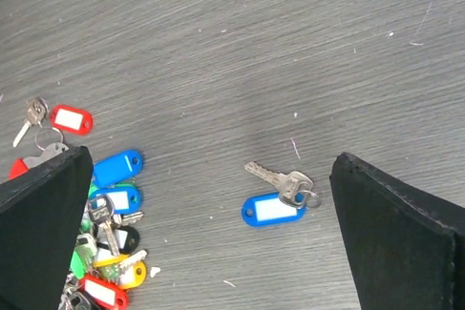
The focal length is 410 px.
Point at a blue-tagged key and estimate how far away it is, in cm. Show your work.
Location: (265, 212)
Endpoints: (271, 193), (275, 223)
Apparent span = √((275 - 271)² + (223 - 193)²) = 30 px
Physical span ≈ 2.2 cm
Distance = focal length × physical span / apparent span = 410 × 2.2 / 30 = 30.1 cm
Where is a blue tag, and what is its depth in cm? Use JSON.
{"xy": [125, 196], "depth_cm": 34.3}
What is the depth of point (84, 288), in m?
0.345
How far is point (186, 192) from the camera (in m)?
0.333
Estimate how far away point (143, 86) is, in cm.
36.0
